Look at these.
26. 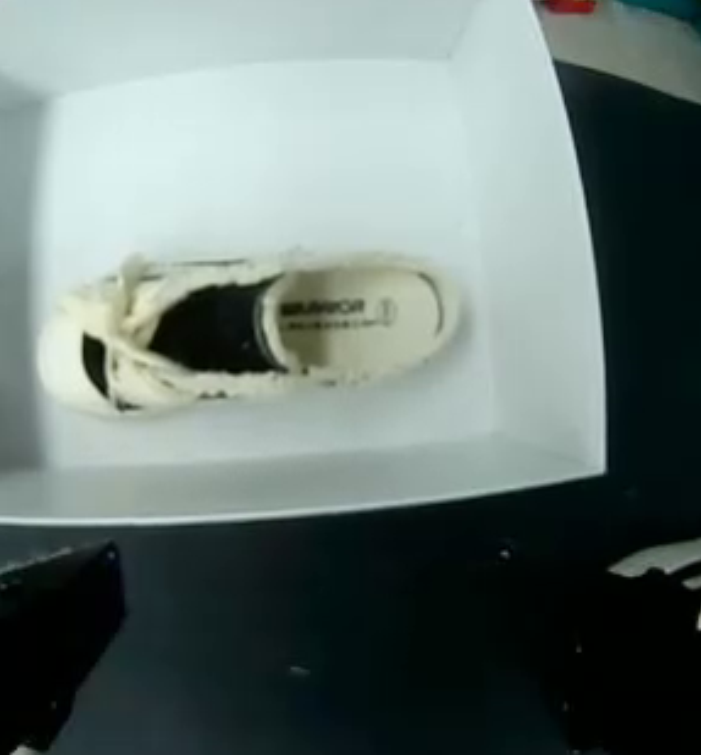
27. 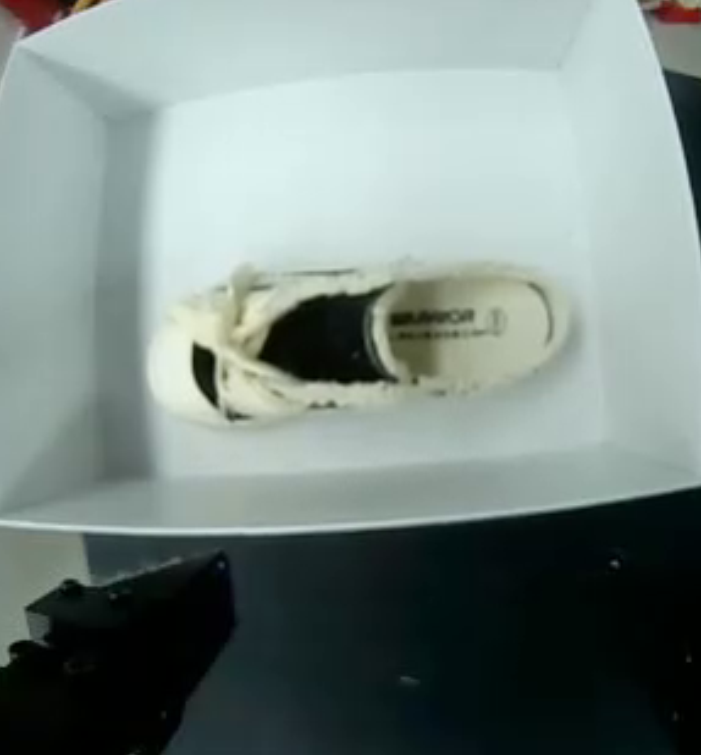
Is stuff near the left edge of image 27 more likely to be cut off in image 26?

Yes.

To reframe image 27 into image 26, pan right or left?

Right.

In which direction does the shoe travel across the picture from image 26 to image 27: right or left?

Right.

